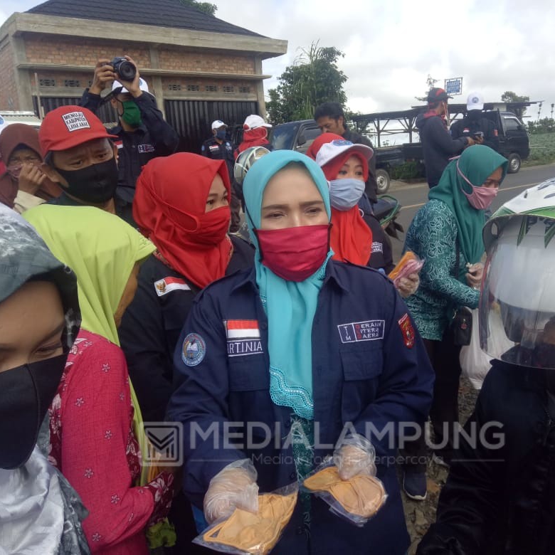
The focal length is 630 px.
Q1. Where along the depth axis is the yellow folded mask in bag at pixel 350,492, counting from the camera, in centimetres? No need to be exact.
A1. 103

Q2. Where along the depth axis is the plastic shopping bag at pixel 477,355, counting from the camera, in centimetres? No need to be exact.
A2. 193

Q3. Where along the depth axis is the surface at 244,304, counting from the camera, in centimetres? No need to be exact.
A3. 120

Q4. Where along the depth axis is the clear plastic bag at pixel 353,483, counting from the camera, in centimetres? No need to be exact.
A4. 104

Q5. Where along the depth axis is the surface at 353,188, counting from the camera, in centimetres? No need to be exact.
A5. 196

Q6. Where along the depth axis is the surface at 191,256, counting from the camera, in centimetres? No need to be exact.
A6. 158

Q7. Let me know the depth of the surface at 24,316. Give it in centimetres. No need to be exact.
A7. 82

